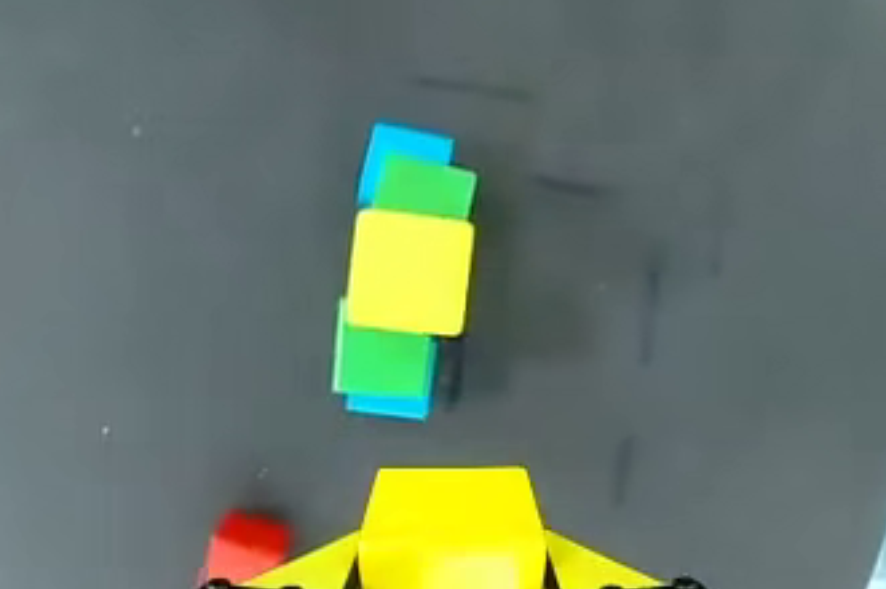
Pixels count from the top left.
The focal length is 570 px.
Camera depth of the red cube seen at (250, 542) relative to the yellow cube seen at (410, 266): farther.
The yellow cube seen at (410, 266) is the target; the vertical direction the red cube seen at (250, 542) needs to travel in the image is up.
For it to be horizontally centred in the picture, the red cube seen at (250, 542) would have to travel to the right.
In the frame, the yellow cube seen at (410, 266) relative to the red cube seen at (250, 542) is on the right.
